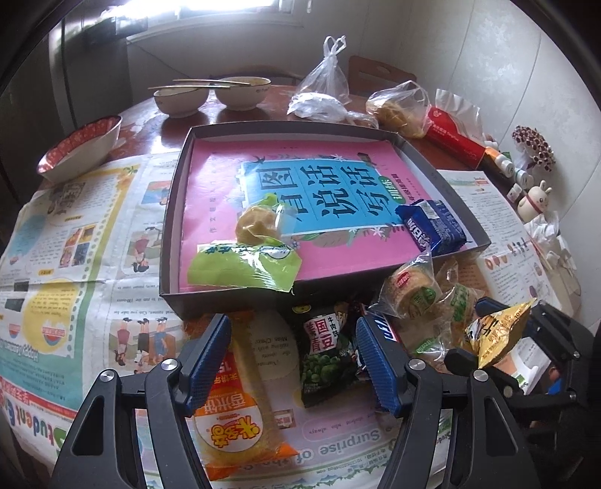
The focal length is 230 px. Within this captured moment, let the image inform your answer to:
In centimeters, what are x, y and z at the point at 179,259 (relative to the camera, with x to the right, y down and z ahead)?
(-8.7, 0.1, 15.8)

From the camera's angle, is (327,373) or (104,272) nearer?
(327,373)

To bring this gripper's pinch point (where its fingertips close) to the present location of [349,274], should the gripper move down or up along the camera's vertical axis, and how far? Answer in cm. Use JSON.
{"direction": "up", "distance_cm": 2.5}

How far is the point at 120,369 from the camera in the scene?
0.111 m

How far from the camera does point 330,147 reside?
0.288 metres

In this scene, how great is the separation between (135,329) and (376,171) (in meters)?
0.306

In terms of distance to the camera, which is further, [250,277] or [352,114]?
[352,114]

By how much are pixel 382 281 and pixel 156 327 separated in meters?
0.164

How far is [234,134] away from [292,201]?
5.27 inches

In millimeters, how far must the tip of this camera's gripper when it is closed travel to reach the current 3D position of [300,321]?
5

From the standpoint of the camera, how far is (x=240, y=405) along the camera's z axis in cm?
10.1

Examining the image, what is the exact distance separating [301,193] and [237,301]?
132mm

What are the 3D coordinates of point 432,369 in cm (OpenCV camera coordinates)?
(5.1, 4.2, 6.9)

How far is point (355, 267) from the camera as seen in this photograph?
0.590ft

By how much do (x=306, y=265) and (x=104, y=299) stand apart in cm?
16.8

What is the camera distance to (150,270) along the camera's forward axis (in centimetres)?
16.1

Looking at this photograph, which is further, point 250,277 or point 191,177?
point 191,177

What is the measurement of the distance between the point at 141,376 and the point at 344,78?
0.561m

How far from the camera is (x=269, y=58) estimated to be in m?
0.875

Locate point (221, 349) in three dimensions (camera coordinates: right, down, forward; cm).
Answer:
(-3.5, 4.3, 9.9)

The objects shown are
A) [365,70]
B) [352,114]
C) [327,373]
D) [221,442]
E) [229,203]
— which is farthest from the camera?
[365,70]

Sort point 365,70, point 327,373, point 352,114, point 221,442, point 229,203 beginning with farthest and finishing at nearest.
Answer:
point 365,70 > point 352,114 > point 229,203 > point 327,373 > point 221,442

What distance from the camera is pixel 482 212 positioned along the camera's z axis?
29.8cm

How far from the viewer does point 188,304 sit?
4.87 inches

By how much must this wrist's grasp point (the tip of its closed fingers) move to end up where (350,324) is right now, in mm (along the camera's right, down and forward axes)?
(34, 6, 7)

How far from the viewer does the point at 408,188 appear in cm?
26.2

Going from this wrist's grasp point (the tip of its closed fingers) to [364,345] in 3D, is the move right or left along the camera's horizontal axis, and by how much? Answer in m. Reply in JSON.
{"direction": "right", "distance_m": 0.033}
